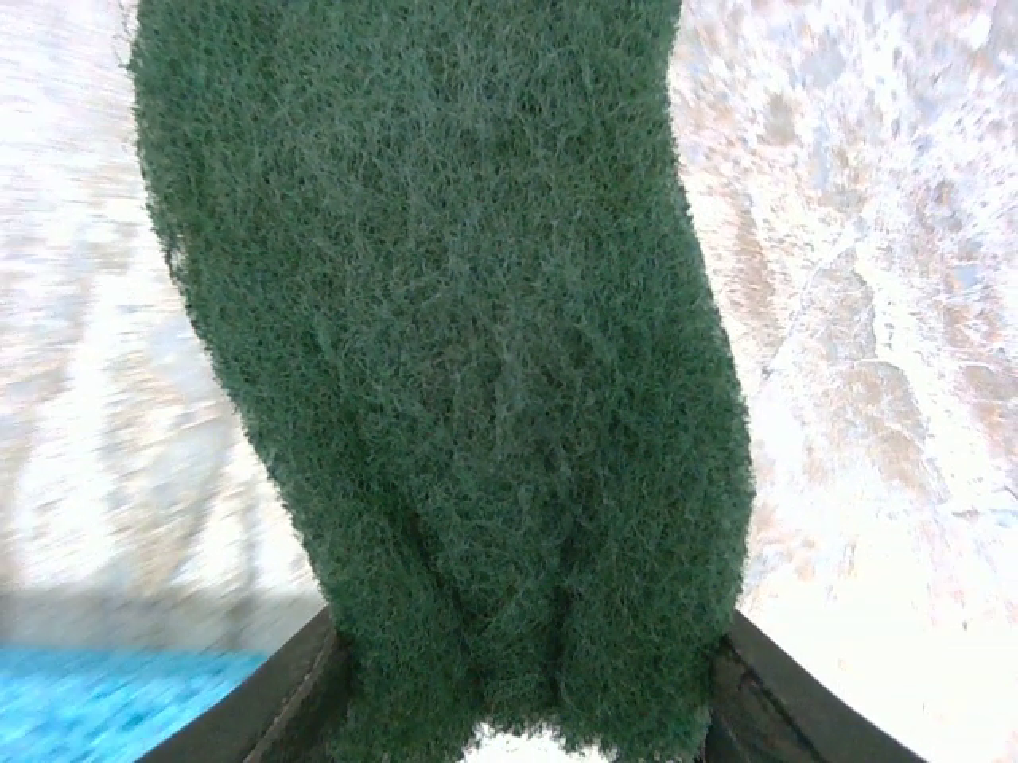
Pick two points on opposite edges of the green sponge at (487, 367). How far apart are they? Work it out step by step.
Physical size ≈ 5.9 cm
Edge pixels: (238, 408), (721, 329)
Size in the image = sqrt((721 - 238)^2 + (408 - 329)^2) = 489 px
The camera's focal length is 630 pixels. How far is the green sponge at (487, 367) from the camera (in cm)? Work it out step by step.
Distance from the camera = focal length * physical size / size in the image = 630 * 5.9 / 489 = 7.6 cm
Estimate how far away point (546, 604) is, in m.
0.082
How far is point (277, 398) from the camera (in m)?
0.075
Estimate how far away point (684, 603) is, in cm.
7.6
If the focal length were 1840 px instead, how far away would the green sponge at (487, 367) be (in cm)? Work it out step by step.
Distance from the camera = focal length * physical size / size in the image = 1840 * 5.9 / 489 = 22.2 cm
